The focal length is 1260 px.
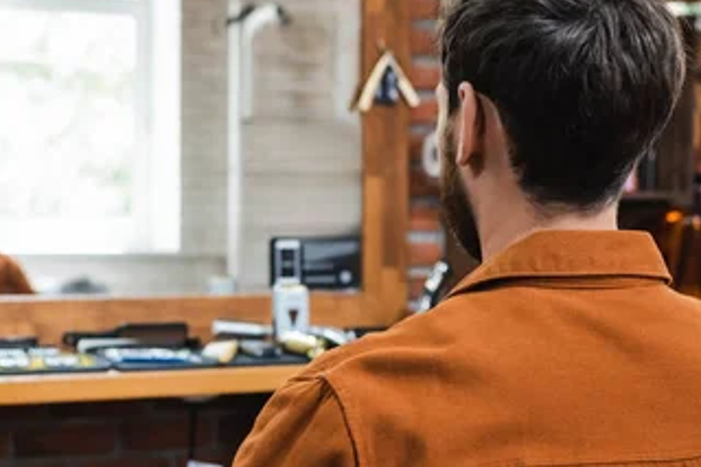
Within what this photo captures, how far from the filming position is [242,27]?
11.1ft

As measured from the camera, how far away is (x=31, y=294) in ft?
8.88

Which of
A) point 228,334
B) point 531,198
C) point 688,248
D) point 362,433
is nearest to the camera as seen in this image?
point 362,433

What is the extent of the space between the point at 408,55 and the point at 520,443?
2.07 metres

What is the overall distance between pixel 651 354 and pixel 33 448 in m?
1.76

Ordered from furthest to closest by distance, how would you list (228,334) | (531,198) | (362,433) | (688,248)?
(688,248)
(228,334)
(531,198)
(362,433)

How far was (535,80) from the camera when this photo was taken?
1.15 metres

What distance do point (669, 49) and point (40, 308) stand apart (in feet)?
5.87

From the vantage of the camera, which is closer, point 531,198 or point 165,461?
point 531,198

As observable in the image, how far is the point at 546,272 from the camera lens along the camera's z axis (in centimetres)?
116

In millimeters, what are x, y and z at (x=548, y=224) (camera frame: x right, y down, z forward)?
(189, -8, 1220)

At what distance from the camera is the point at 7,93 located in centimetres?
323

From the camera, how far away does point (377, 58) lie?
9.82ft

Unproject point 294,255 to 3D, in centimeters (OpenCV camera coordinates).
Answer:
(-13, 5, 292)

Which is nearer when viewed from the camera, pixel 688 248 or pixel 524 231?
pixel 524 231

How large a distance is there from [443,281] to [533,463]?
1828mm

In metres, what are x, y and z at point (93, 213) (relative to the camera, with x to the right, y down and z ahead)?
(-0.65, -0.05, 3.15)

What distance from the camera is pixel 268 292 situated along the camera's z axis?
290 cm

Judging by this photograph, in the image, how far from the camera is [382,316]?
2996 millimetres

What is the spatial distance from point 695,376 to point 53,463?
1.77 metres

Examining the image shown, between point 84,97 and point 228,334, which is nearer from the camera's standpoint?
point 228,334

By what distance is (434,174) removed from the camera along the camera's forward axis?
3035mm

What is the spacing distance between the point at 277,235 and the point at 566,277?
1.93m
